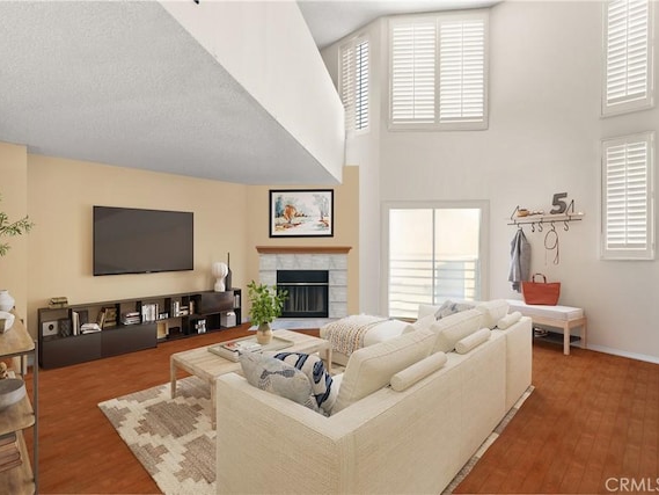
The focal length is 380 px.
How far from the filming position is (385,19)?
20.4 ft

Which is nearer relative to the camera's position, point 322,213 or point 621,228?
point 621,228

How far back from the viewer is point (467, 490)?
2.14 m

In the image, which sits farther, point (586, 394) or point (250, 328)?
point (250, 328)

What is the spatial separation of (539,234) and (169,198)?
5.22 m

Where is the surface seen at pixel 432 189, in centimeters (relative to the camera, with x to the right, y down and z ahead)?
(163, -92, 612)

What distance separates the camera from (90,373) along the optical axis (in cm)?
384

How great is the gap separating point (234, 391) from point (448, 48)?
615cm

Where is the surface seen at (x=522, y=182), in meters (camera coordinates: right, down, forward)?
(2.78, -0.93, 5.58)

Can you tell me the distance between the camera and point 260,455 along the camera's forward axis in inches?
67.3

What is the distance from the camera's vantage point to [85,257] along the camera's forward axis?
4547 millimetres

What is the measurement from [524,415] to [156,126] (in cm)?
376

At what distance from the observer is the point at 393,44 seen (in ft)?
20.5

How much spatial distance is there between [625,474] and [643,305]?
3055 millimetres

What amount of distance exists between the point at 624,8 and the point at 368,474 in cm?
598

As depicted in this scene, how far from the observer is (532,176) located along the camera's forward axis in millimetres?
5496

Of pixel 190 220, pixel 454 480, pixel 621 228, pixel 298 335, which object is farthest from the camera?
pixel 190 220

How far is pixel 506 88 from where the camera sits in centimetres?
576

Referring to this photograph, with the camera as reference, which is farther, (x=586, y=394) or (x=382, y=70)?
(x=382, y=70)

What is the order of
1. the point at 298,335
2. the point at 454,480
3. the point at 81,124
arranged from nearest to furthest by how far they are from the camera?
the point at 454,480, the point at 81,124, the point at 298,335

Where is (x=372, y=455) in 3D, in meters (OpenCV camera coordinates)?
(0.17, 0.83, 1.54)

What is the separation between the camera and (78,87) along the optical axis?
7.67ft

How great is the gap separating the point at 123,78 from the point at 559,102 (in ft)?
17.6
